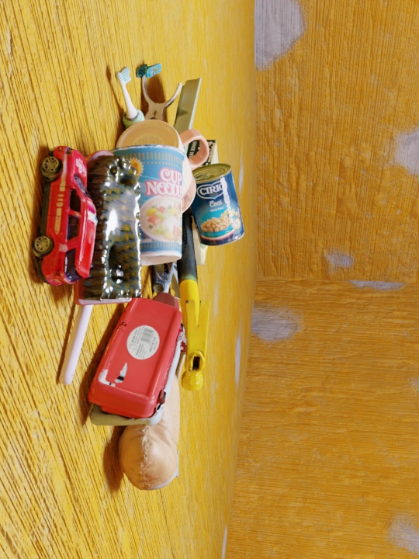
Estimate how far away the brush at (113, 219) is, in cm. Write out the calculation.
Edges: (110, 154), (109, 302)
Real size across the view ≈ 14.0 cm
Size in pixels = √((110 − 109)² + (302 − 154)²) = 148 px
Focal length ≈ 710 px
Distance = focal length × real size ÷ size in pixels = 710 × 14.0 ÷ 148 = 67.2 cm
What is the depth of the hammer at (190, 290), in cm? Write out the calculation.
Edges: (189, 212), (195, 390)
Real size across the view ≈ 25.5 cm
Size in pixels = √((195 − 189)² + (390 − 212)²) = 178 px
Distance = focal length × real size ÷ size in pixels = 710 × 25.5 ÷ 178 = 101.7 cm
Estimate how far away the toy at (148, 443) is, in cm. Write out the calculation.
Edges: (174, 376), (174, 478)
Real size across the view ≈ 13.5 cm
Size in pixels = 478 − 376 = 102 px
Distance = focal length × real size ÷ size in pixels = 710 × 13.5 ÷ 102 = 94.0 cm
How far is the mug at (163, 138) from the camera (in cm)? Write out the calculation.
Edges: (122, 132), (192, 201)
Real size across the view ≈ 12.1 cm
Size in pixels = √((192 − 122)² + (201 − 132)²) = 98 px
Distance = focal length × real size ÷ size in pixels = 710 × 12.1 ÷ 98 = 87.7 cm
